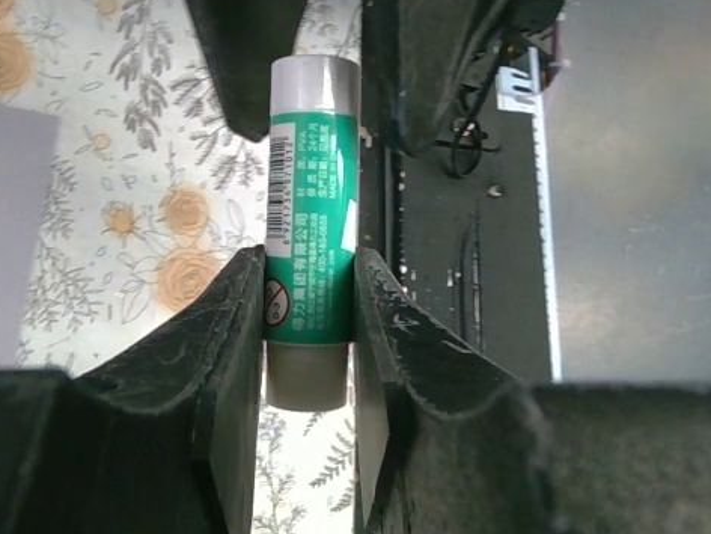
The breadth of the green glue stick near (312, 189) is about 1.9 centimetres.
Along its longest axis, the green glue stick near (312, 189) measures 7.3 centimetres.
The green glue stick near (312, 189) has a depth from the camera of 13.3 centimetres.
